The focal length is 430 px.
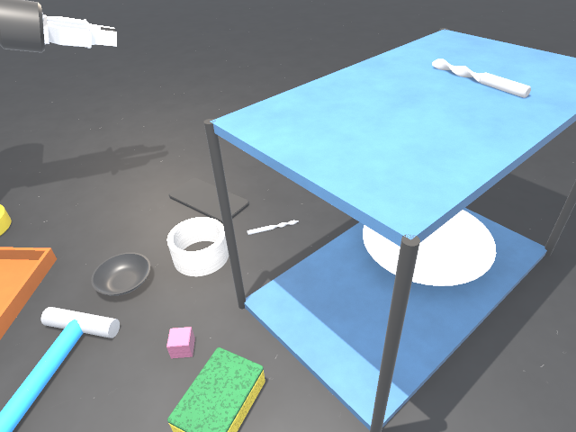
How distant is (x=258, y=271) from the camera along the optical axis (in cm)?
69.8

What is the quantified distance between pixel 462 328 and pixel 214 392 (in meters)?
0.338

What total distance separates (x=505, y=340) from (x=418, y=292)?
12.7cm

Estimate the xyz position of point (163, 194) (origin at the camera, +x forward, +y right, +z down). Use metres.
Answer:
(0.878, -0.257, -0.043)

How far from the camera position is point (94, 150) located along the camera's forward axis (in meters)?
1.035

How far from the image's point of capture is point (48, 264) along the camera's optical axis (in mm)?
720

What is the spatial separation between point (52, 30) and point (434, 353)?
2.351ft

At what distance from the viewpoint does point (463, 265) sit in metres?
0.662

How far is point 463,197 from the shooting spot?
330 millimetres

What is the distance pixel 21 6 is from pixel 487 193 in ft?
2.775

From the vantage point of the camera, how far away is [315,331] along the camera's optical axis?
1.930 feet

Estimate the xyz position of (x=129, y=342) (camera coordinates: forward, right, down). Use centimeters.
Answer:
(60.3, -22.5, 17.9)

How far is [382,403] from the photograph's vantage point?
1.406 feet

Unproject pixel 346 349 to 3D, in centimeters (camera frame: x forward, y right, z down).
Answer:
(56.4, 7.7, 17.8)

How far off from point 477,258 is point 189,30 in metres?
1.588

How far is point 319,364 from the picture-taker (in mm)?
549

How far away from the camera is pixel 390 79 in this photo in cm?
51.7
